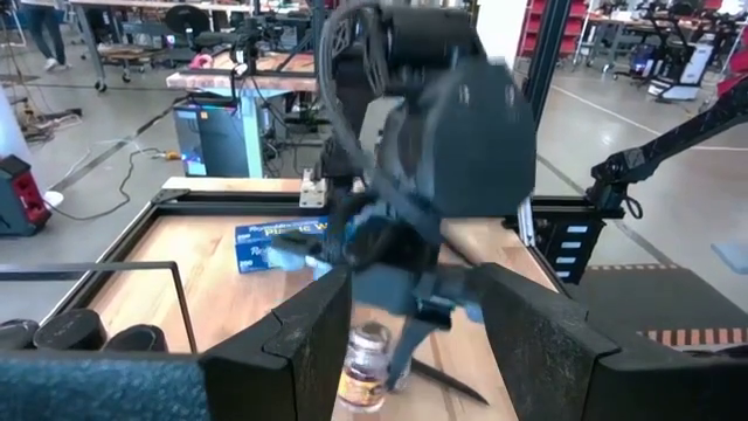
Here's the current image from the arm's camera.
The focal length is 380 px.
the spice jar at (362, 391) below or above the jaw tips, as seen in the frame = Below.
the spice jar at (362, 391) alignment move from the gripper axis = Left by 2.1 cm, down by 16.4 cm.
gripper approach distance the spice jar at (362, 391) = 12.1 cm.
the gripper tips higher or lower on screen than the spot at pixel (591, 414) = Higher.
